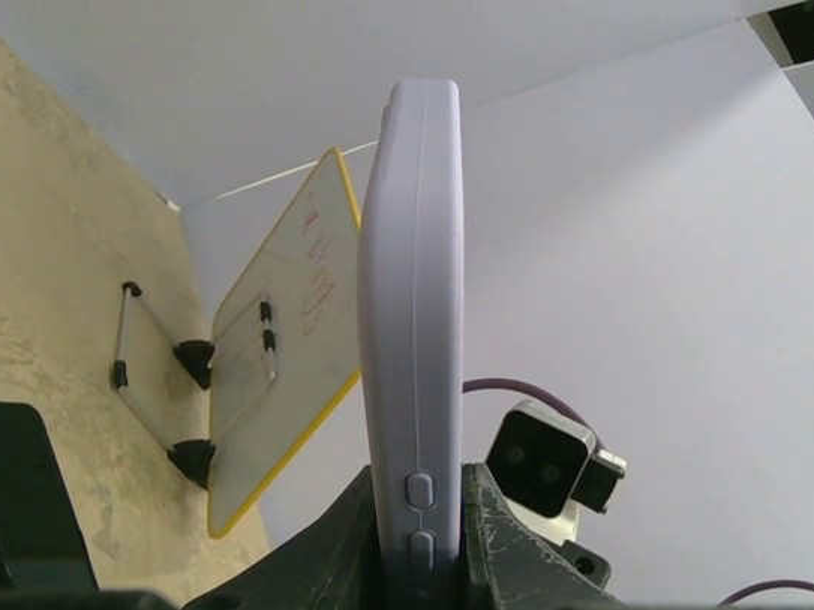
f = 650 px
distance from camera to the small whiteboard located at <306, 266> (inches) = 25.0
